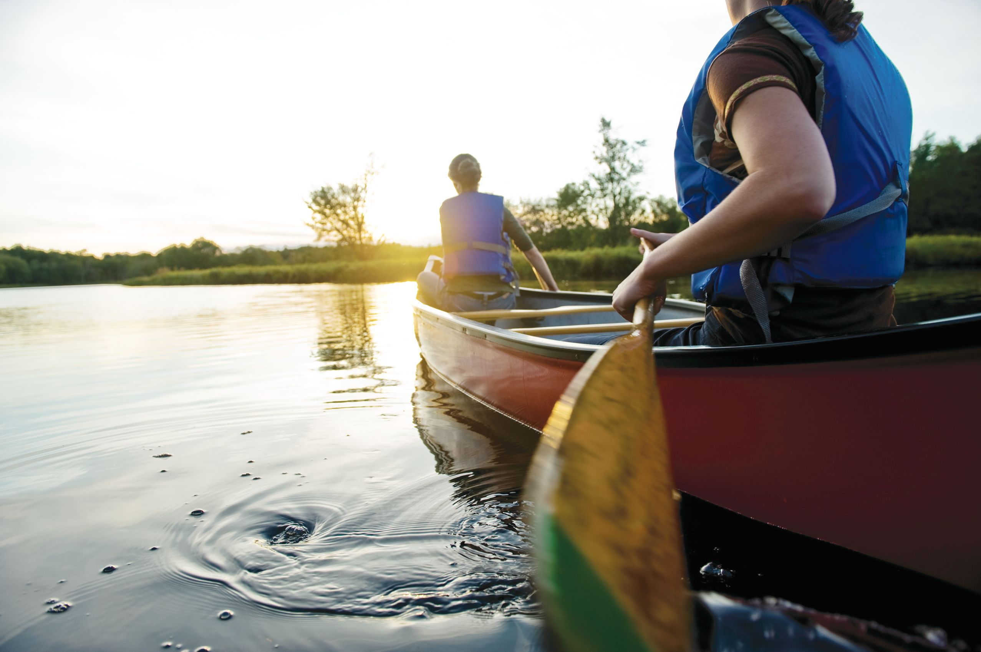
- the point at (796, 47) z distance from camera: 104.3 centimeters
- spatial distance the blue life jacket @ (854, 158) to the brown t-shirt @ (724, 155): 20.9 centimeters
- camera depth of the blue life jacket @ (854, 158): 109.9 centimeters
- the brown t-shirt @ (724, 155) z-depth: 116.8 centimeters
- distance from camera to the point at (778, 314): 124.0 centimeters
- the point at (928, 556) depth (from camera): 112.7 centimeters
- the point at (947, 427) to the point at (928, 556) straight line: 25.1 centimeters
